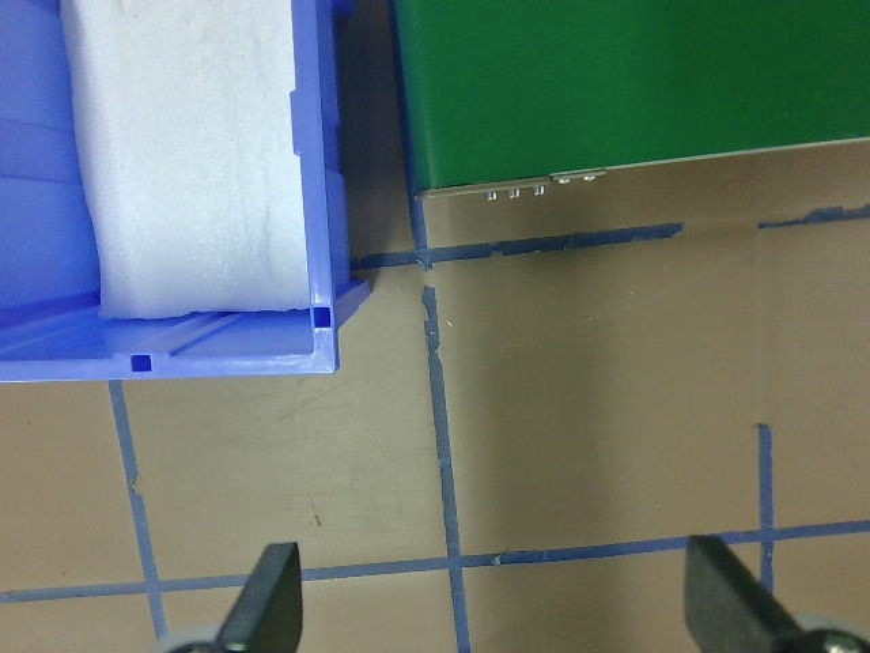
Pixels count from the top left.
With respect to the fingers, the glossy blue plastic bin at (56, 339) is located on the left.
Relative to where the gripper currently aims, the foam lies 172mm left and 127mm up.
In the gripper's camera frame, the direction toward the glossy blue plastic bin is up.
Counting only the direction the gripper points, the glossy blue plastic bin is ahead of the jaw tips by 209mm.
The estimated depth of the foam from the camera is 403mm.
